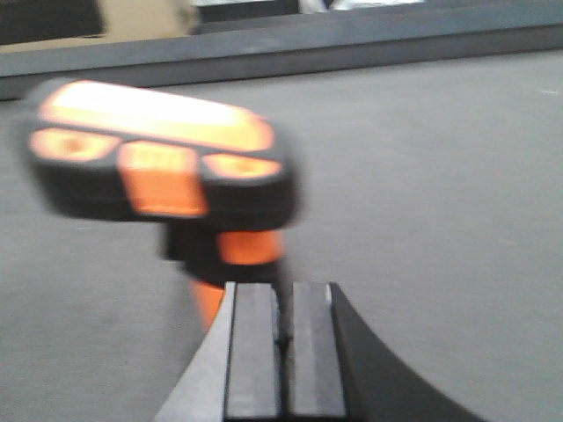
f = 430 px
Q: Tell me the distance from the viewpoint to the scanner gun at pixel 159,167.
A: The scanner gun at pixel 159,167 has a depth from the camera of 0.158 metres.
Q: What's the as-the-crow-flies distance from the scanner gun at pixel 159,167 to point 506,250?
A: Measured point to point, the scanner gun at pixel 159,167 and point 506,250 are 0.295 metres apart.
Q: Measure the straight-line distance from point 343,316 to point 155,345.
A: The direct distance between point 343,316 and point 155,345 works out to 0.229 metres.
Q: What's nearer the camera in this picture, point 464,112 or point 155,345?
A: Out of point 464,112 and point 155,345, closest to the camera is point 155,345.
